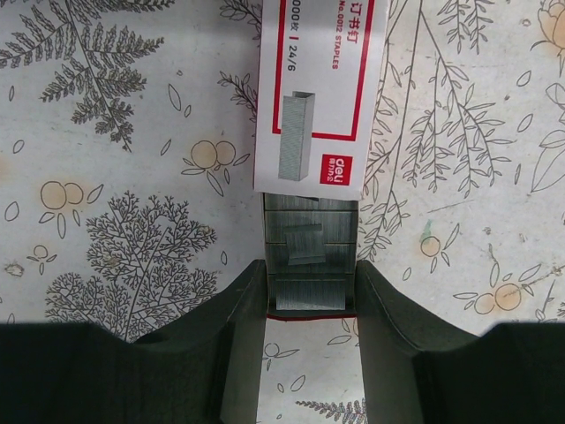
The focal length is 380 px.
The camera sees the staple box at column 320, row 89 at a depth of 12 cm.
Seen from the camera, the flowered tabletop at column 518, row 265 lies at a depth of 15 cm.
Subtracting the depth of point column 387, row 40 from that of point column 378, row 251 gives 2 cm.
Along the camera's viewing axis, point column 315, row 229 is 14 cm out.
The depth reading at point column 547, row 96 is 13 cm.
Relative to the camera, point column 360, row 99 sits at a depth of 12 cm.
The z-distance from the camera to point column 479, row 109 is 13 cm.
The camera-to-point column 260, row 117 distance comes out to 12 cm.
